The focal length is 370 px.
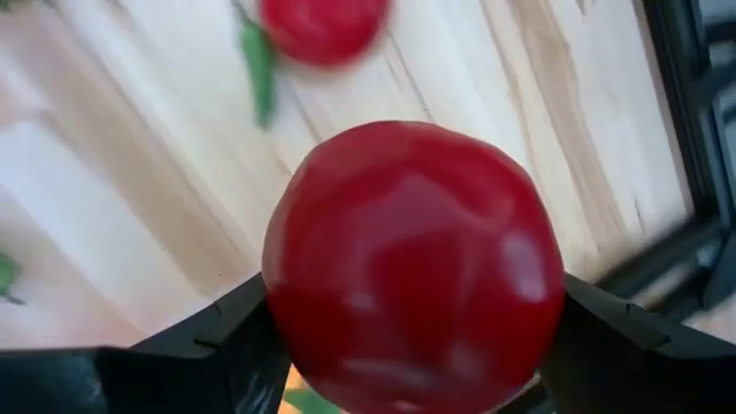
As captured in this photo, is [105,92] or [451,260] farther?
[105,92]

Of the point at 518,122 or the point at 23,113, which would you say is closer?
the point at 23,113

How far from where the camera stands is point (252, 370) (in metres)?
0.07

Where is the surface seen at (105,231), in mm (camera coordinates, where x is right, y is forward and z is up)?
(-152, 211, -13)

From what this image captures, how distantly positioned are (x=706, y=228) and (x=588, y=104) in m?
0.16

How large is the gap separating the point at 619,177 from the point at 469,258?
0.29 m

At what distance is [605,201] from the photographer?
0.962 ft

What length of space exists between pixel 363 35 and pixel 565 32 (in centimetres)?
15.9

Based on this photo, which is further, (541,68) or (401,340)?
(541,68)

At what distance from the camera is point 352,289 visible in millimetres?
67

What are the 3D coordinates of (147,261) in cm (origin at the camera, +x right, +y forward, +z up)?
(-13.3, 22.0, -3.1)

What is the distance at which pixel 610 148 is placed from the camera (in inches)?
11.13

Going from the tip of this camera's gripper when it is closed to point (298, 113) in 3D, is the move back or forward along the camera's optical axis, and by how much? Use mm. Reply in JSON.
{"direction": "forward", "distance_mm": 112}

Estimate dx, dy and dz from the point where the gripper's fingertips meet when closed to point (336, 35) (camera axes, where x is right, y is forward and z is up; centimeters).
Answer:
(-2.7, 6.0, 9.8)

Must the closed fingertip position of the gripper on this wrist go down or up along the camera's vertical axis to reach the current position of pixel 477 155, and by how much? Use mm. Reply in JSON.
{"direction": "up", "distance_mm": 29}

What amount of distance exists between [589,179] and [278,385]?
0.28 meters

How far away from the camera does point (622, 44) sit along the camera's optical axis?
0.27 meters

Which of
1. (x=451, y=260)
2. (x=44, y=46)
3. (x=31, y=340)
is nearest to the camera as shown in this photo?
(x=451, y=260)

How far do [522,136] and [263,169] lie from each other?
0.580 feet

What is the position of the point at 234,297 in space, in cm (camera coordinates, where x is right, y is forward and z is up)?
(-2.9, 7.7, -1.8)

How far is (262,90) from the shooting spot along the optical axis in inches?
8.29

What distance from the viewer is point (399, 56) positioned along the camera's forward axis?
0.23m

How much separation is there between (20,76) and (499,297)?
0.807 ft

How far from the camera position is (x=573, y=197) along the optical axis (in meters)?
0.28

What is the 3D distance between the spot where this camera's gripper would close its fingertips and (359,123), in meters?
0.14

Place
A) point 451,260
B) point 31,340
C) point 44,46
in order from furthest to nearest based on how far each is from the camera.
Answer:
point 31,340 → point 44,46 → point 451,260

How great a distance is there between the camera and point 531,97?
25.7 centimetres
